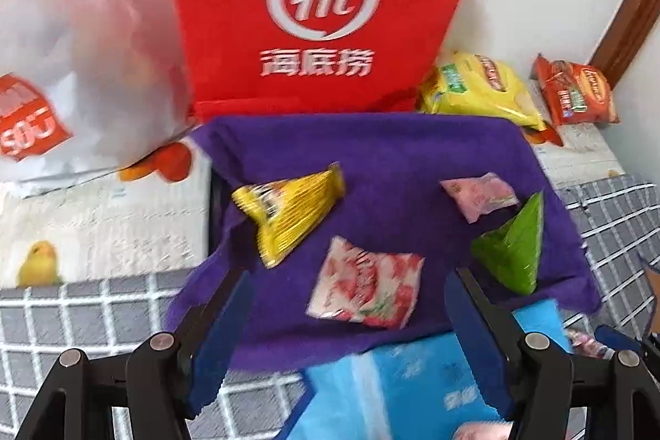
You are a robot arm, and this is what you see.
Pushing the red-and-white plastic snack packet at [371, 289] in a straight line until it touches the red snack packet at [575, 90]: which way does the red-and-white plastic snack packet at [371, 289] travel in the camera's view, left or right?

right

If this photo were flipped left to right, would the red snack packet at [575, 90] appear to the right or left of the red-and-white plastic snack packet at [371, 289]?

left

In a depth image where larger numbers mean farther from the camera, which would have the smaller value, the red-and-white plastic snack packet at [371, 289] or the red snack packet at [575, 90]?

the red-and-white plastic snack packet

